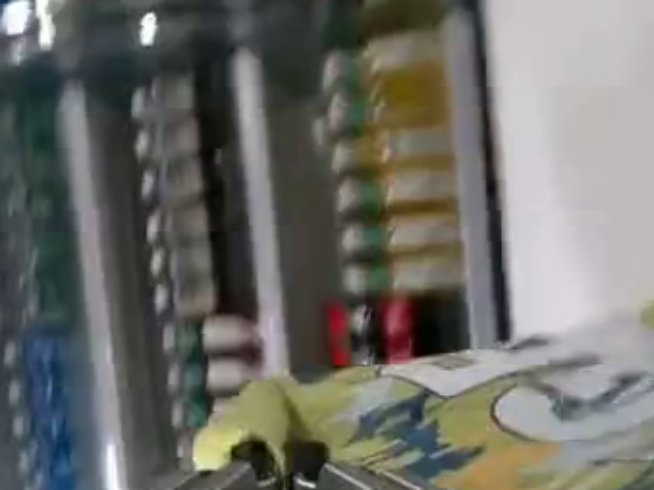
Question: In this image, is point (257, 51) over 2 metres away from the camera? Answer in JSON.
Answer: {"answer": false}

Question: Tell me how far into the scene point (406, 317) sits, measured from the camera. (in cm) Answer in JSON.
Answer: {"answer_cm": 111.6}

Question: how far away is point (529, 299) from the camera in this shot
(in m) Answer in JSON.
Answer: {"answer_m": 0.563}

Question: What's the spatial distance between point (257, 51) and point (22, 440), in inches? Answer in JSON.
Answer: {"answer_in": 36.2}

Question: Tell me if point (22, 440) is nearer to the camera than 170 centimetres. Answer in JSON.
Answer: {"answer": true}

